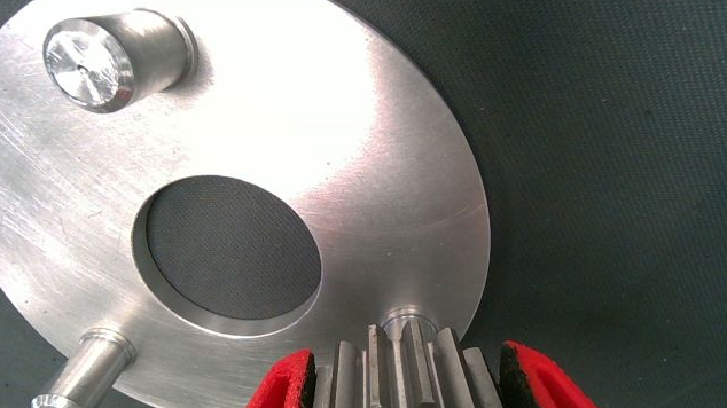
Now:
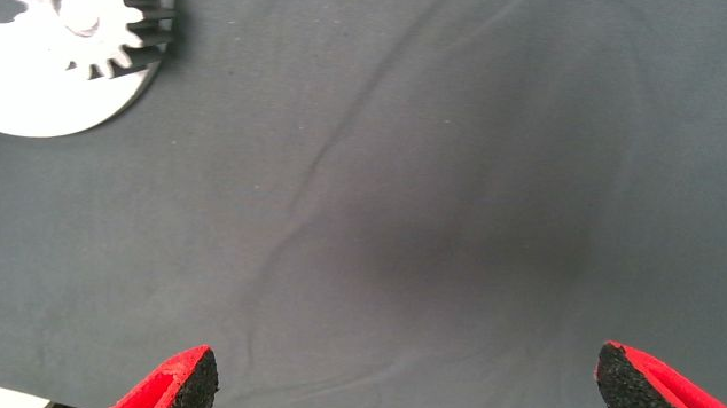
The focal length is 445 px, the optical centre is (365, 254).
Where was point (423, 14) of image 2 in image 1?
out of view
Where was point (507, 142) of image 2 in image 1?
out of view
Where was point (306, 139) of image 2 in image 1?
out of view
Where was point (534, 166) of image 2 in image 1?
out of view
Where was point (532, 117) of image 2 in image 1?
out of view
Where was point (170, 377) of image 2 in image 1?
on the gripper
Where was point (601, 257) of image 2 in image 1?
out of view
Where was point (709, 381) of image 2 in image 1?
out of view
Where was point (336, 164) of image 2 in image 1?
out of view
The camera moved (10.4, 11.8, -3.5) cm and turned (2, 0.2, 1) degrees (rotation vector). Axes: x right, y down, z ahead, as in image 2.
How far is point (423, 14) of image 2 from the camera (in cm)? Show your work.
In image 1: out of view, so can't triangulate
Depth by eye ≈ 16.4 cm
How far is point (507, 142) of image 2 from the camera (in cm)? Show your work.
In image 1: out of view, so can't triangulate
Depth by eye ≈ 18.5 cm
